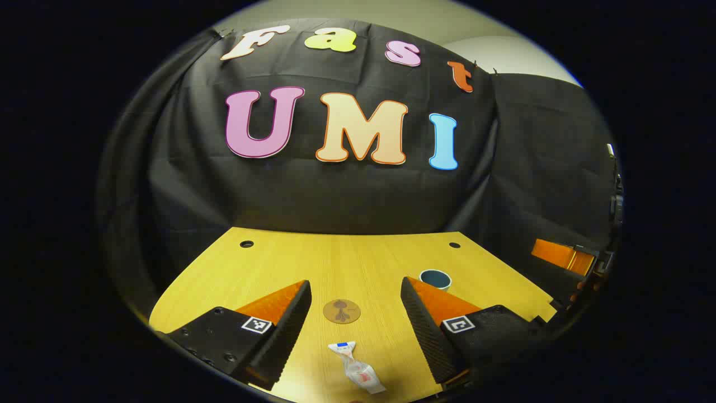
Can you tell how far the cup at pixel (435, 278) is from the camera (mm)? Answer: 341 mm
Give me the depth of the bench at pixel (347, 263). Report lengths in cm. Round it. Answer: 51 cm
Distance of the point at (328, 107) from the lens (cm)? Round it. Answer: 53 cm
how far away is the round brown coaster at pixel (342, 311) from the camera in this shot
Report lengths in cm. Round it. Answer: 32 cm
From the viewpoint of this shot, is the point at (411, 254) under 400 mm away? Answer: no
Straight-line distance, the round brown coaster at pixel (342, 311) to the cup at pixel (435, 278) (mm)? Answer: 219 mm
